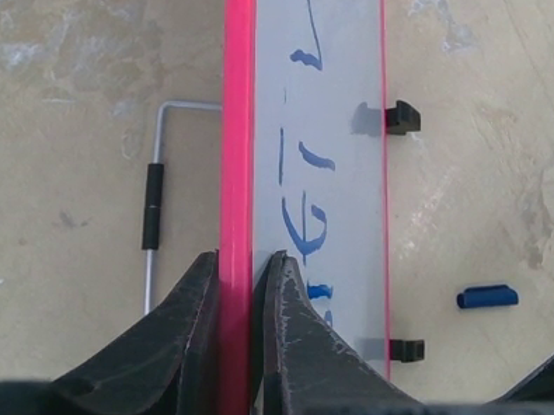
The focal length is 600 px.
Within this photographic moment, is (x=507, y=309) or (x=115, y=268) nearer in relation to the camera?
(x=115, y=268)

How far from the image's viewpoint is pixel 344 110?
243mm

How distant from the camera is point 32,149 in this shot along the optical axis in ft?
1.189

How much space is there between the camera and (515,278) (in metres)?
0.429

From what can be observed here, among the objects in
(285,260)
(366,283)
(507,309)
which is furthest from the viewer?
(507,309)

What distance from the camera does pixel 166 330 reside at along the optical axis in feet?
0.318

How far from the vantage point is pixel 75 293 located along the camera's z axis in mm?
361

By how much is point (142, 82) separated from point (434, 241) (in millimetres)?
223

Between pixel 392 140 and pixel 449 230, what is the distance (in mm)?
74

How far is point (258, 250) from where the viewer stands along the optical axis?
5.25 inches

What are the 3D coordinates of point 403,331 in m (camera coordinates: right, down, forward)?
(0.084, 0.082, 0.406)

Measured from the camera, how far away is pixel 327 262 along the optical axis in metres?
0.209

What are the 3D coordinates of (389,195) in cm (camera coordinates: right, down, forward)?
(7.7, -0.9, 41.3)

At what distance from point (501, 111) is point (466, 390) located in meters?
0.199

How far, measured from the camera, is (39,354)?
1.162 ft

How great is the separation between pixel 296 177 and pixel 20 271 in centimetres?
24.6

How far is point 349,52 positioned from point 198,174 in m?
0.155

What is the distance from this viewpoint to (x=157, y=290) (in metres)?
0.372

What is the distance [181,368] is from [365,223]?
0.689ft

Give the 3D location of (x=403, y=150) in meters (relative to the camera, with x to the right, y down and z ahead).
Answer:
(0.088, -0.040, 0.418)

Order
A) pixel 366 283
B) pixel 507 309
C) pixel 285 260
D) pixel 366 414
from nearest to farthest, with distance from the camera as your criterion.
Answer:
1. pixel 366 414
2. pixel 285 260
3. pixel 366 283
4. pixel 507 309

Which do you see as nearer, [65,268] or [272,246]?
[272,246]
